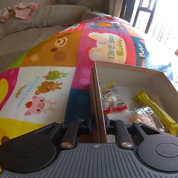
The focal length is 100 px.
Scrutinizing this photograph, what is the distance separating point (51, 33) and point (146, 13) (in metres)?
3.017

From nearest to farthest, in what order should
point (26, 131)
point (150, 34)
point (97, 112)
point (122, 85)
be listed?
point (97, 112) < point (26, 131) < point (122, 85) < point (150, 34)

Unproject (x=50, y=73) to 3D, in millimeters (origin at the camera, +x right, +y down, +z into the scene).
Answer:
(-118, -48, 293)

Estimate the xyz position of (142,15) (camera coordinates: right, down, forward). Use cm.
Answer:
(162.6, -238.5, 230.4)

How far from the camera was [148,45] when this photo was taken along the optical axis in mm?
358

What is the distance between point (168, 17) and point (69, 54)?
2.760m

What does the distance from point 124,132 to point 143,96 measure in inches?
6.87

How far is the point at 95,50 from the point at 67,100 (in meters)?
0.196

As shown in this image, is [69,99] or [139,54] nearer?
[69,99]

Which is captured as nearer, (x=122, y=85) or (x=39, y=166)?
(x=39, y=166)

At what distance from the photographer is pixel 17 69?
287 millimetres

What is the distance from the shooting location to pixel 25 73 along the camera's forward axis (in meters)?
0.285

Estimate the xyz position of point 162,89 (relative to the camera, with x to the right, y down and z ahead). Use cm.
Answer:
(19.2, 0.0, 22.1)

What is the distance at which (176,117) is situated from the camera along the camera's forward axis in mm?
162

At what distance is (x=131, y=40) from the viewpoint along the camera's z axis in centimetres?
34.8

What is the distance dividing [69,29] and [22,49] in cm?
40.9

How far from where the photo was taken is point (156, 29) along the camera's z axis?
194.3cm

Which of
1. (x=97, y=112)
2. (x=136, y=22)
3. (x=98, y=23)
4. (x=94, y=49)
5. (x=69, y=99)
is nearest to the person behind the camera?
(x=97, y=112)

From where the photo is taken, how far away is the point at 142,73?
0.746 feet

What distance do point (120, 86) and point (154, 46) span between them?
11.92 inches

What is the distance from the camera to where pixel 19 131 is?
0.147m

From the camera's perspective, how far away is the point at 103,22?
44.3cm

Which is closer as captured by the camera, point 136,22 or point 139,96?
point 139,96
